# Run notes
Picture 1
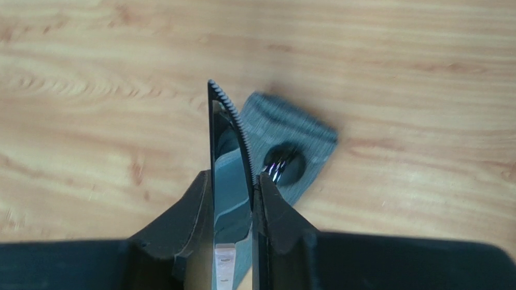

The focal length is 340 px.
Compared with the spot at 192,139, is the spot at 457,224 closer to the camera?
Yep
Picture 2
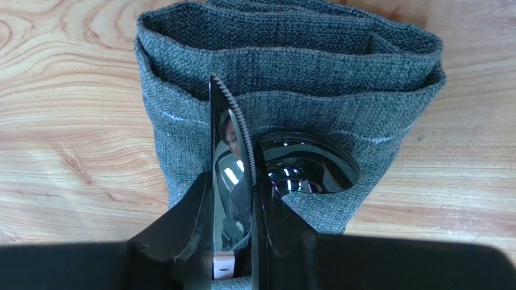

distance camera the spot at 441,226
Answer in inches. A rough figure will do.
Approximately 6 inches.
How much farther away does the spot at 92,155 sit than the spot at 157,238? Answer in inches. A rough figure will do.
5 inches, approximately.
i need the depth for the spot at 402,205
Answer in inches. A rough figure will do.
That's 6 inches.
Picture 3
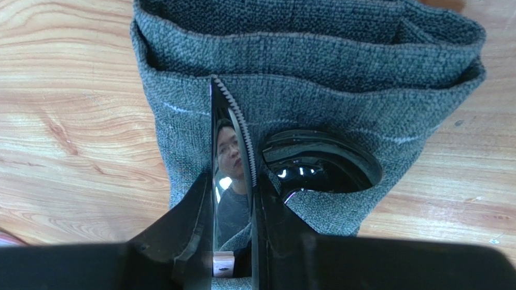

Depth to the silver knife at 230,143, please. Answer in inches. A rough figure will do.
Its depth is about 5 inches.
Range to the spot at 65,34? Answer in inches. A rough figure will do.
Looks like 6 inches.
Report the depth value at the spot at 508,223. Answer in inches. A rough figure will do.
The spot at 508,223 sits about 6 inches away.
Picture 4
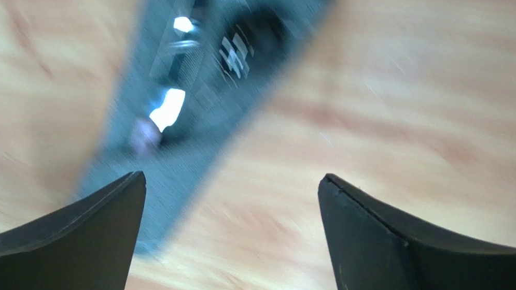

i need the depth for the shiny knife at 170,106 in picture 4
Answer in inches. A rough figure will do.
9 inches or so.
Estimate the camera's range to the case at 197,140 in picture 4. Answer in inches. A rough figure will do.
Its depth is about 9 inches.
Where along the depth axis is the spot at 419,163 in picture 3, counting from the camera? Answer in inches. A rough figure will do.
About 5 inches.
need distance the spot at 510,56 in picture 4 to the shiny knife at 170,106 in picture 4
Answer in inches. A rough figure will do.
Roughly 8 inches in a straight line.
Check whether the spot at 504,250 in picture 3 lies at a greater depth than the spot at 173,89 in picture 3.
Yep
